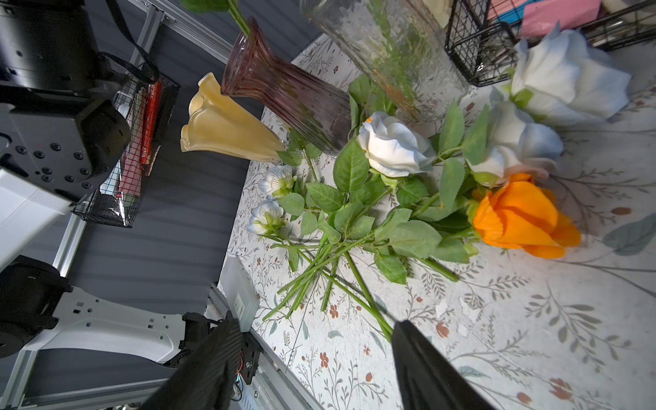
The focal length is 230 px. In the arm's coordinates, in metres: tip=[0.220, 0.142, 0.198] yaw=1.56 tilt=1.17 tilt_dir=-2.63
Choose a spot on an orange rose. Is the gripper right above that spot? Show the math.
Orange rose: at (522, 220)
Going straight down, the gripper lands at: (481, 328)
Offset right in the image ≈ 0.059 m
Offset up in the image ≈ 0.065 m
Image right, in the arm's axes = (cos(yaw), sin(yaw)) = (cos(1.56), sin(1.56)) = (0.011, 1.000)
Image up, in the arm's axes = (-sin(yaw), cos(yaw)) = (-1.000, 0.011)
Move = offset right × image right + offset up × image up = 0.059 × (0.011, 1.000) + 0.065 × (-1.000, 0.011) = (-0.064, 0.060) m
New position = tip + move = (0.220, 0.142) + (-0.064, 0.060) = (0.156, 0.202) m
Distance to move = √((-0.064)² + 0.060²) = 0.088 m
Lined up (within 0.02 m)? 0.088 ≥ 0.02, so no
